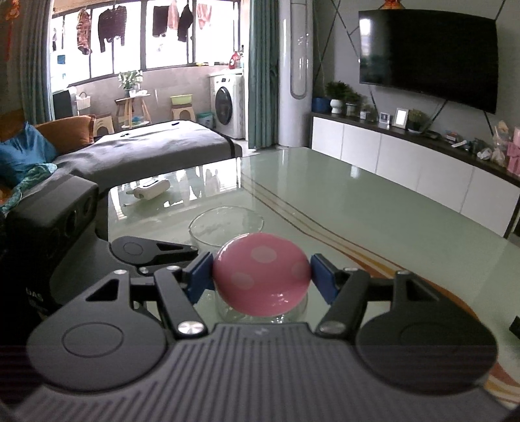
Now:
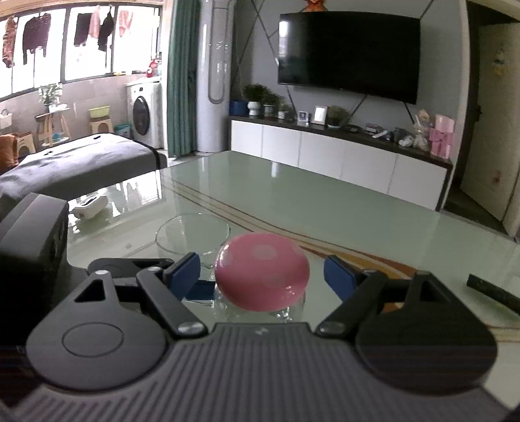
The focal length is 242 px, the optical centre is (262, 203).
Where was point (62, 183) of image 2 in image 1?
[133, 164]
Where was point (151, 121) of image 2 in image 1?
[234, 112]
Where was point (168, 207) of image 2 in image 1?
[225, 197]
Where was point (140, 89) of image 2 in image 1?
[223, 80]
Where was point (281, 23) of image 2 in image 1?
[362, 20]
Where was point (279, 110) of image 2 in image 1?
[361, 110]
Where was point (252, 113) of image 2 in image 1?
[334, 111]
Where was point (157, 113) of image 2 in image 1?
[239, 104]
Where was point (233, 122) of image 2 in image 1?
[315, 118]
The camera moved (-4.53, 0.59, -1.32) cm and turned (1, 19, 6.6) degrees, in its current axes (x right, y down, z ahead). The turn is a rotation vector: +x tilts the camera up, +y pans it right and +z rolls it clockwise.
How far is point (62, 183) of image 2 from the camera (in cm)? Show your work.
In image 1: (133, 164)
Lens distortion: too large to triangulate
Depth by eye ~ 69.5 cm
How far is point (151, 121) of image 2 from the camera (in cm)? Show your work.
In image 1: (234, 112)
Lens distortion: too large to triangulate
Depth by eye ~ 235.9 cm
